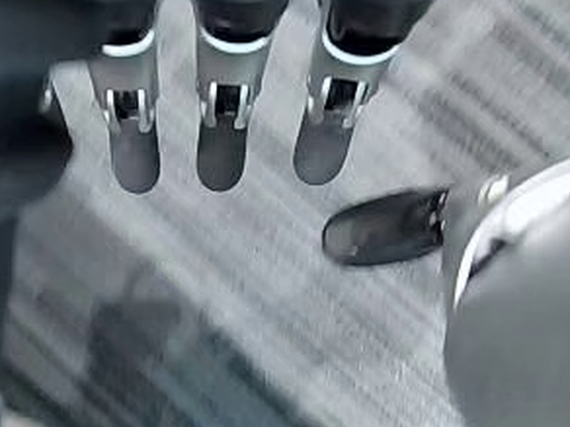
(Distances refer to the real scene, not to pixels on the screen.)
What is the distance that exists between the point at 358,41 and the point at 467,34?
52.1 centimetres

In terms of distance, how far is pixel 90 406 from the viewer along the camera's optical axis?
61.8cm

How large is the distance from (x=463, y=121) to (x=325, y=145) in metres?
0.475

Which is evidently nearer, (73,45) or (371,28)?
(73,45)

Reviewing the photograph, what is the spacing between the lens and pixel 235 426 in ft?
2.014

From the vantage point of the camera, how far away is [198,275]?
2.025 feet

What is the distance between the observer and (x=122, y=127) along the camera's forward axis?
0.160 metres

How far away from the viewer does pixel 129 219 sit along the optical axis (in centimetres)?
61.9

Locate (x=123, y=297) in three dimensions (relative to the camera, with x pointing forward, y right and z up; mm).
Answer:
(618, -174, -89)

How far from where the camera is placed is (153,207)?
61.9 cm

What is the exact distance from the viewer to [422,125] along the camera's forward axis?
613mm

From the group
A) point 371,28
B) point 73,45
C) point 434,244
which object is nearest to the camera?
point 73,45

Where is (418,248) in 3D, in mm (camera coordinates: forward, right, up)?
(580, 122, -35)

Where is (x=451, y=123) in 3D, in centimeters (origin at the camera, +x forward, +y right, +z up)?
(61.2, 15.2, 8.0)

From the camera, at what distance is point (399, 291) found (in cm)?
61.3

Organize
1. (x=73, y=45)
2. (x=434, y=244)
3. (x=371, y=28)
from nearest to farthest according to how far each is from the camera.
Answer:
(x=73, y=45) → (x=371, y=28) → (x=434, y=244)

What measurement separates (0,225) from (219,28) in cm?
8.4

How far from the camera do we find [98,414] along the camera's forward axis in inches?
24.31

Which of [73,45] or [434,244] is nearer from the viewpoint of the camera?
[73,45]

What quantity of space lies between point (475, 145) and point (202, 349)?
1.091 ft

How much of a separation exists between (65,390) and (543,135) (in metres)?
0.547

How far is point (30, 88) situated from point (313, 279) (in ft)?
1.860
